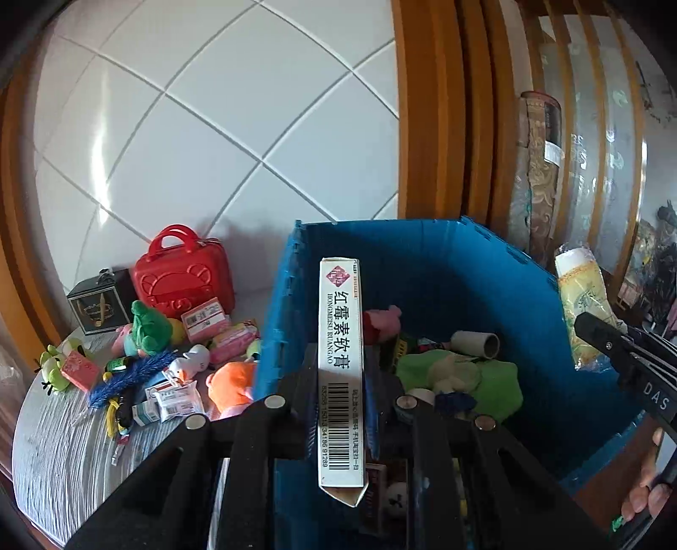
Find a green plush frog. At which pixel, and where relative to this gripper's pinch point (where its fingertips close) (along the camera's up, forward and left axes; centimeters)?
(146, 328), offset (-7.3, 35.8, 45.1)

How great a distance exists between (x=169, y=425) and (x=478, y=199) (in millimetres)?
1131

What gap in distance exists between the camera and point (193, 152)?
1.993ft

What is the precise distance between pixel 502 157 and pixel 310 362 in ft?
3.28

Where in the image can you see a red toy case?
(182,275)

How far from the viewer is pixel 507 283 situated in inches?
16.35

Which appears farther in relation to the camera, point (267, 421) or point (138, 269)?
point (138, 269)

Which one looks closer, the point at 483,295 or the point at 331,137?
the point at 483,295

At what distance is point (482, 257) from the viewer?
0.49 metres

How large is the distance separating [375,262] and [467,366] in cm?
32.3

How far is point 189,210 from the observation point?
0.69 meters

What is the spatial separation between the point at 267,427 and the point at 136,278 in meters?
0.75

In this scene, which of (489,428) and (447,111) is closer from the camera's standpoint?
(489,428)

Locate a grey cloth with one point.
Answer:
(55,444)

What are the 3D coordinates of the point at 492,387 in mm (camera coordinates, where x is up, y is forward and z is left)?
(-163, 331, -243)

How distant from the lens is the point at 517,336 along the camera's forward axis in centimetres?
38.5

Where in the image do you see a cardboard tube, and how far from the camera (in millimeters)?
(476, 343), 421 millimeters

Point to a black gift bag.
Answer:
(100,307)

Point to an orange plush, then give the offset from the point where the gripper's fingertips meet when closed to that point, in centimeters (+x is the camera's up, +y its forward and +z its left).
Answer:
[233, 383], offset (-15.5, 30.8, 19.6)

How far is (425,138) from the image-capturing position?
0.69m

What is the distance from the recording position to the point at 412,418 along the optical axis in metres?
0.07

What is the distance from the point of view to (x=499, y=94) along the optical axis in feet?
1.97

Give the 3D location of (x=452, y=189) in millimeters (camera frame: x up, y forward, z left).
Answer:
(308, 760, -379)
